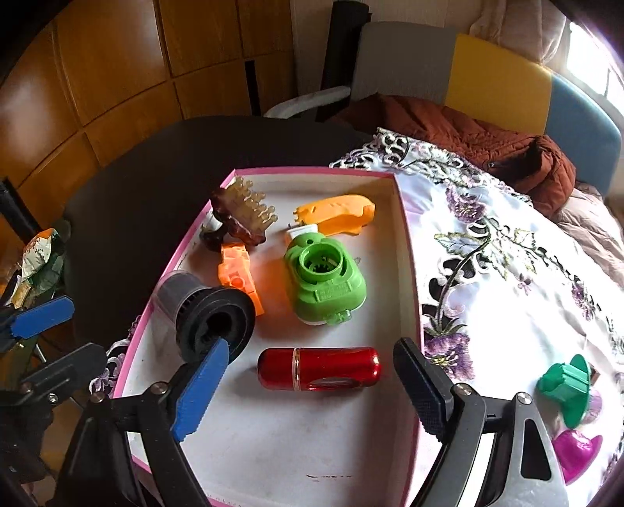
**Question:** The pink-rimmed white box at (x=397, y=273) or the spot at (x=236, y=405): which one is nearer the camera?
**Answer:** the spot at (x=236, y=405)

**Question:** The spot at (x=312, y=127) or the floral cloth at (x=507, y=273): which one is nearer the camera?
**Answer:** the floral cloth at (x=507, y=273)

**Question:** The red cylinder at (x=318, y=369) or the orange block at (x=238, y=273): which one is nearer the camera?
**Answer:** the red cylinder

**Question:** The spot at (x=170, y=168) or the spot at (x=136, y=383): which one is nearer the camera?
**Answer:** the spot at (x=136, y=383)

**Question:** The spot at (x=401, y=269) or the spot at (x=266, y=421): which one is nearer the camera?
**Answer:** the spot at (x=266, y=421)

